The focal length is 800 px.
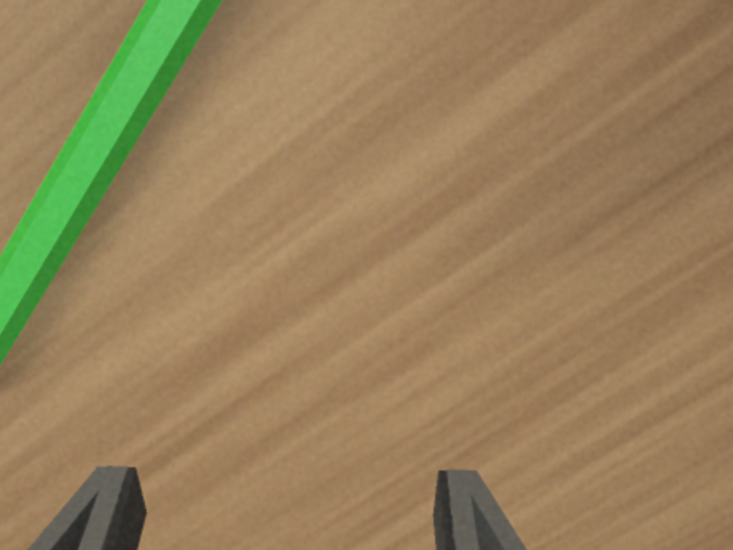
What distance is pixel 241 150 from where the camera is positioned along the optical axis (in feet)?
0.504

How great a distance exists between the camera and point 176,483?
0.182 m

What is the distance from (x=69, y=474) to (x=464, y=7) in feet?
0.431

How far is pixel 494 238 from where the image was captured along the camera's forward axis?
0.531ft

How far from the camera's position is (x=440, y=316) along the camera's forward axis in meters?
0.168

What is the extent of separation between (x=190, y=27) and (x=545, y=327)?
0.093 m

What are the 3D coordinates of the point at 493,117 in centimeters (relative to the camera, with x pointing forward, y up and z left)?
(15.3, 3.0, -2.4)

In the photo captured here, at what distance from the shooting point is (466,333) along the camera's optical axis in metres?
0.170

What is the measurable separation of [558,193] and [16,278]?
106mm

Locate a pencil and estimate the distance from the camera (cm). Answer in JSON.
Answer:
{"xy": [93, 153], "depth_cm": 14.3}

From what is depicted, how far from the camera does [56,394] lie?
0.172 metres

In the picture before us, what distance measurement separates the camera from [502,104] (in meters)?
0.152

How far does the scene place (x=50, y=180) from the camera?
0.147 m

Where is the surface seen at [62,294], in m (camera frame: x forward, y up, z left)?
(0.163, -0.004, 0.063)
